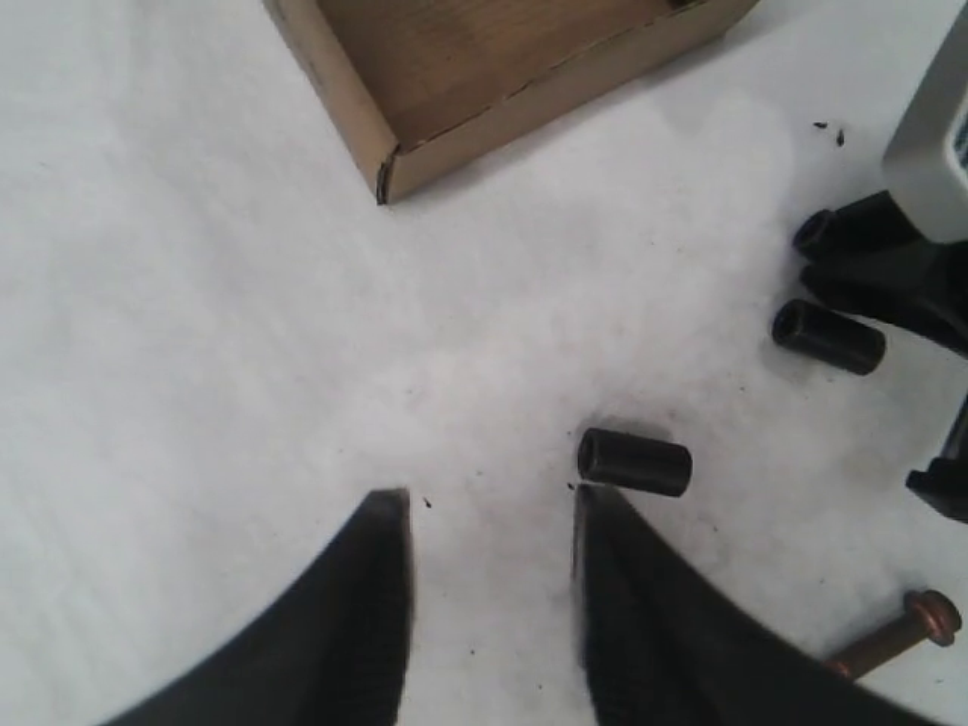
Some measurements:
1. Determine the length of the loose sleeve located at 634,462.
3.9 centimeters
